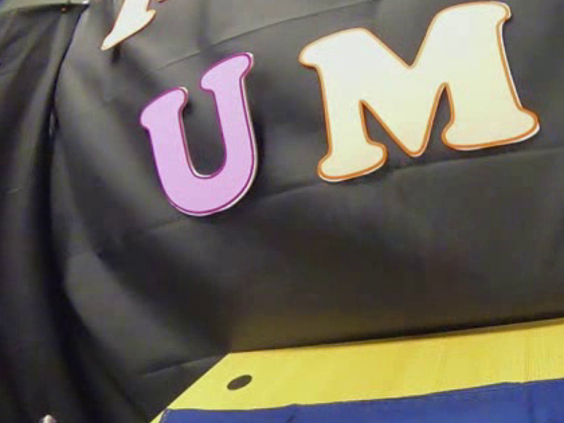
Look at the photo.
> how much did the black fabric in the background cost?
i can't tell the price of the fabric from a photo.
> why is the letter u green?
the letter u isn't green, it's purple.
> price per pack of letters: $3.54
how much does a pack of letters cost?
$3.54 per pack
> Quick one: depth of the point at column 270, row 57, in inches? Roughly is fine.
around 31 in
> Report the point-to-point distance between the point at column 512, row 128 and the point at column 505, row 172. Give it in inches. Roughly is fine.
around 3 in
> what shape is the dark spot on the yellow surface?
an oval
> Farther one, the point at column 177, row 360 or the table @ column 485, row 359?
the point at column 177, row 360
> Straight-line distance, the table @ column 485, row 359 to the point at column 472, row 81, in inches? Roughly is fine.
around 20 in
